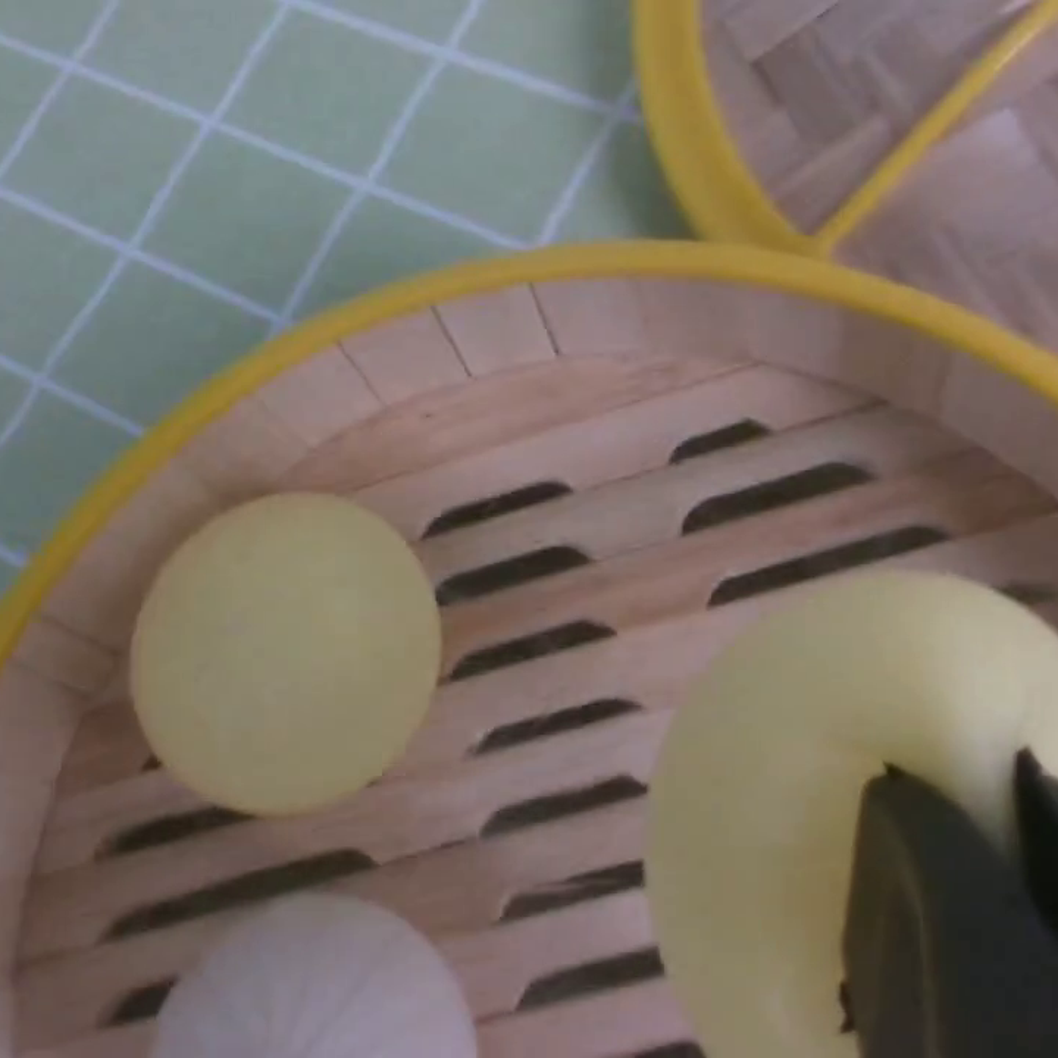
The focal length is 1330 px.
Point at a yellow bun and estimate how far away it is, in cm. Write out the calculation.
Pixel: (905, 673)
Edge pixels: (663, 957), (1052, 630)
Apparent size = √((1052 − 663)² + (957 − 630)²) = 508 px
Real size ≈ 5.1 cm
Depth = focal length × real size / apparent size = 1330 × 5.1 / 508 = 13.4 cm
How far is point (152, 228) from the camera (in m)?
0.339
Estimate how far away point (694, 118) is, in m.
0.287
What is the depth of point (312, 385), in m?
0.242
